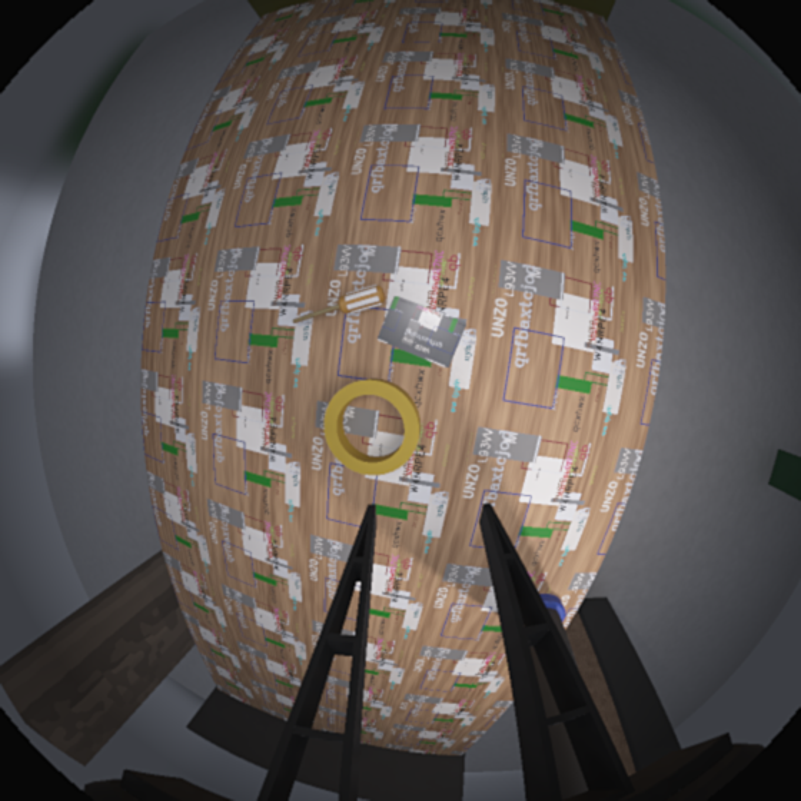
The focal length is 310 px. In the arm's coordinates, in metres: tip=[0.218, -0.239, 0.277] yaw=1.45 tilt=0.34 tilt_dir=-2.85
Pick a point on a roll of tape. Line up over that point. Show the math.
Roll of tape: pixel (344, 444)
Going straight down, the gripper lands at: (441, 406)
Gap right in the picture ≈ -0.107 m
Gap up in the picture ≈ -0.044 m
Picture right, in the arm's axes = (cos(yaw), sin(yaw)) = (cos(1.45), sin(1.45)) = (0.121, 0.993)
Picture up, in the arm's axes = (-sin(yaw), cos(yaw)) = (-0.993, 0.121)
Move = gap right × picture right + gap up × picture up = -0.107 × (0.121, 0.993) + (-0.044) × (-0.993, 0.121) = (0.031, -0.112) m
Target = tip + move = (0.218, -0.239) + (0.031, -0.112) = (0.249, -0.351) m
Length of the move = √(0.031² + (-0.112)²) = 0.116 m
Lined up to begin with (within 0.02 m)? 0.116 ≥ 0.02, so no
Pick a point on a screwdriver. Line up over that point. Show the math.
Screwdriver: pixel (352, 302)
Going straight down, the gripper lands at: (441, 406)
Gap right in the picture ≈ -0.096 m
Gap up in the picture ≈ 0.112 m
Picture right, in the arm's axes = (cos(yaw), sin(yaw)) = (cos(1.45), sin(1.45)) = (0.121, 0.993)
Picture up, in the arm's axes = (-sin(yaw), cos(yaw)) = (-0.993, 0.121)
Move = gap right × picture right + gap up × picture up = -0.096 × (0.121, 0.993) + 0.112 × (-0.993, 0.121) = (-0.123, -0.082) m
Target = tip + move = (0.218, -0.239) + (-0.123, -0.082) = (0.095, -0.321) m
Length of the move = √((-0.123)² + (-0.082)²) = 0.148 m
Lined up to begin with (within 0.02 m)? 0.148 ≥ 0.02, so no
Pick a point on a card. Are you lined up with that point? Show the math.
Card: pixel (421, 331)
Going straight down, the gripper lands at: (441, 406)
Gap right in the picture ≈ -0.024 m
Gap up in the picture ≈ 0.082 m
Picture right, in the arm's axes = (cos(yaw), sin(yaw)) = (cos(1.45), sin(1.45)) = (0.121, 0.993)
Picture up, in the arm's axes = (-sin(yaw), cos(yaw)) = (-0.993, 0.121)
Move = gap right × picture right + gap up × picture up = -0.024 × (0.121, 0.993) + 0.082 × (-0.993, 0.121) = (-0.084, -0.014) m
Target = tip + move = (0.218, -0.239) + (-0.084, -0.014) = (0.134, -0.253) m
Length of the move = √((-0.084)² + (-0.014)²) = 0.085 m
Lined up (within 0.02 m)? 0.085 ≥ 0.02, so no
